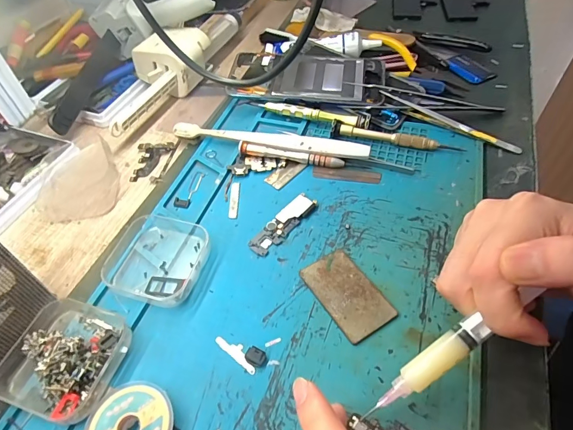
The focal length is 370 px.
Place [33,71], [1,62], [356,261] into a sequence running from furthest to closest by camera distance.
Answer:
[33,71] → [1,62] → [356,261]

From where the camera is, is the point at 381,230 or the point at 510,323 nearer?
the point at 510,323

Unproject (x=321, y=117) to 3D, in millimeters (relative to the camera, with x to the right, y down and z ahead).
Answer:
(34, -94, 359)

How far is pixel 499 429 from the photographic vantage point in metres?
0.20

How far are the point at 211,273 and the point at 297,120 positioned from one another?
18.0 centimetres

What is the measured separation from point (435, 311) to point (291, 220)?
0.386ft

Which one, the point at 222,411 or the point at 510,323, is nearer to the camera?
the point at 510,323

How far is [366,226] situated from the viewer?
0.29 metres

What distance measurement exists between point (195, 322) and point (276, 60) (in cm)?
29.7

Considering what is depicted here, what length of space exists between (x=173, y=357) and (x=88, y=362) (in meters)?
0.05

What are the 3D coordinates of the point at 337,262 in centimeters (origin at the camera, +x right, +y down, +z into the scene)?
(3.6, 3.3, 26.5)

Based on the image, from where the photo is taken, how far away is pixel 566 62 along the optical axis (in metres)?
2.08

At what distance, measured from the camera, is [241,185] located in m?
0.32

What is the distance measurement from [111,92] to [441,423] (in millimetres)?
441

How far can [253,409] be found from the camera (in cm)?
21.0

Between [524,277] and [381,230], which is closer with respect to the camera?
[524,277]

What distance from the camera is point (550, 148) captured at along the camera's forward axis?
3.644 ft

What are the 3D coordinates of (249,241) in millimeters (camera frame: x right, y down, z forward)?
(-28, 20, 282)

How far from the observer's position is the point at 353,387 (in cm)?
21.5

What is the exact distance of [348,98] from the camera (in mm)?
366

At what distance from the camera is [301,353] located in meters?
0.23

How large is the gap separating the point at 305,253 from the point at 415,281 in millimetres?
78

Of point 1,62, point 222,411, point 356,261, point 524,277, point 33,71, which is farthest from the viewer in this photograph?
point 33,71
